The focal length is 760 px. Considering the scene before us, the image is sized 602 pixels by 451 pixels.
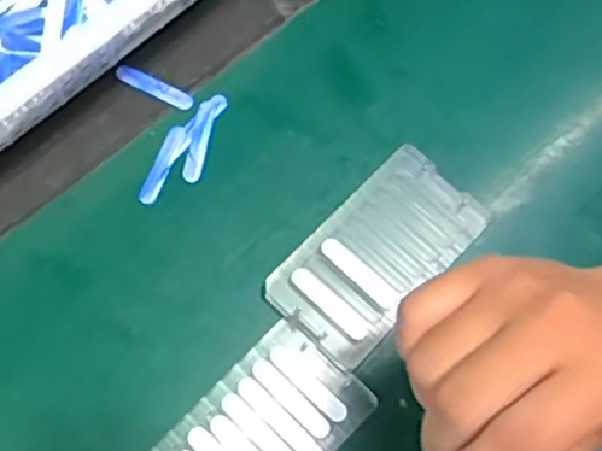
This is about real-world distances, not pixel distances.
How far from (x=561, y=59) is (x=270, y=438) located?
30.2 cm

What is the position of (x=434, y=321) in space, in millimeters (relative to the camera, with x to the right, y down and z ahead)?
(52, 37, 295)

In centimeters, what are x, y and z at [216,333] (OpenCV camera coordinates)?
(-4.6, 5.9, 41.0)

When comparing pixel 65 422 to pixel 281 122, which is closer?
pixel 65 422

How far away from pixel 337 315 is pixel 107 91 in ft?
0.64

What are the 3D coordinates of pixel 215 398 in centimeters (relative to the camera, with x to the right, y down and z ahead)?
(-4.5, 9.1, 39.5)

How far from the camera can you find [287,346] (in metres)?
0.41

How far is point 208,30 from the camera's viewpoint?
1.561 ft

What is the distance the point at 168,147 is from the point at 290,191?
0.08 meters

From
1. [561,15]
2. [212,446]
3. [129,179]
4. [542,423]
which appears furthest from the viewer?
[561,15]

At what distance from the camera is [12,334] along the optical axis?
40.4 cm

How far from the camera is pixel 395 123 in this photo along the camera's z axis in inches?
18.37

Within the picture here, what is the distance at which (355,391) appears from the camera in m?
0.40

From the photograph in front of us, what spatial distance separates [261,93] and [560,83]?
0.623 ft

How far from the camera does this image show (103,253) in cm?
41.9

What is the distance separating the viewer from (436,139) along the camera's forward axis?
0.47 metres

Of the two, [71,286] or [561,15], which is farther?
[561,15]

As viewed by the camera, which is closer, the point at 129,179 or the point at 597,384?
the point at 597,384

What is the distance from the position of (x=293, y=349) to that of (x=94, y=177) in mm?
151

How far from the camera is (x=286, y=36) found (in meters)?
0.48

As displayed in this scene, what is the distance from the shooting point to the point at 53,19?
1.433 ft

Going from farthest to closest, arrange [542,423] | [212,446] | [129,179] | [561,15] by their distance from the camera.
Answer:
[561,15] > [129,179] > [212,446] > [542,423]

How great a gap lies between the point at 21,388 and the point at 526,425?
0.27 m
